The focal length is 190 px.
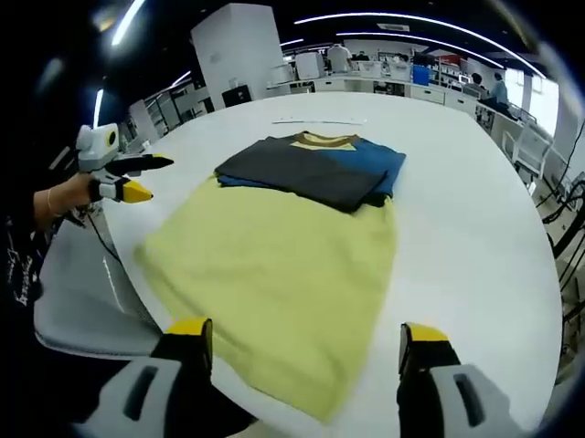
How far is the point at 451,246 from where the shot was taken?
165 millimetres

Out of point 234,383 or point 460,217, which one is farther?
point 460,217

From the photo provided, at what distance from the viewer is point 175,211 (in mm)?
310

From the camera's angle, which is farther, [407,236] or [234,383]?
[407,236]

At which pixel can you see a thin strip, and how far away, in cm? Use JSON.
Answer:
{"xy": [320, 120], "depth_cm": 46.6}

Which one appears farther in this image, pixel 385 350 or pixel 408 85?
pixel 408 85

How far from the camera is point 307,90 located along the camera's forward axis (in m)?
2.61

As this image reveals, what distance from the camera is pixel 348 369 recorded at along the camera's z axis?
0.388 feet

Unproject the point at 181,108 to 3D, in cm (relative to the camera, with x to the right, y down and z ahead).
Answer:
(-347.2, -362.7, 386.5)

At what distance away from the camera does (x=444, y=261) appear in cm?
15.7

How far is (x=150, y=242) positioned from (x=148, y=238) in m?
0.02

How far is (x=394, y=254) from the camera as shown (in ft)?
0.58

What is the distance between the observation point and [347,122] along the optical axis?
0.43 meters

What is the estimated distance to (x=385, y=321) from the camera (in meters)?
0.14

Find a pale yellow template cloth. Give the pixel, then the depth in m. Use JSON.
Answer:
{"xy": [274, 274], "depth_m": 0.188}

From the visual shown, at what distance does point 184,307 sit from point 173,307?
0.02 metres

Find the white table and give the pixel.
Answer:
[475,237]

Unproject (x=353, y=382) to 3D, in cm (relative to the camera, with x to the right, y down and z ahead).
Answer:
(3.9, 11.5, 11.1)

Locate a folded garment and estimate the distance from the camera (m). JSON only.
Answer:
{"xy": [311, 169], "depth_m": 0.290}

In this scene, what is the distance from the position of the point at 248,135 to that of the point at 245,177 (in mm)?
268

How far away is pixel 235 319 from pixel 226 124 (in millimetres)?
810
